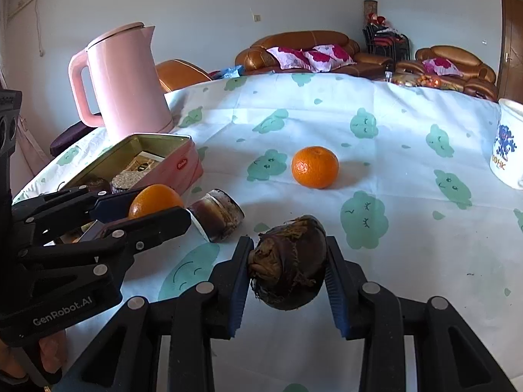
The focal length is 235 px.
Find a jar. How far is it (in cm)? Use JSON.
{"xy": [218, 213], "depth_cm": 18.0}
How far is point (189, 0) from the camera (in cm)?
179.4
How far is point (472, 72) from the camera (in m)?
2.253
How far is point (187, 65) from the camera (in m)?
1.256
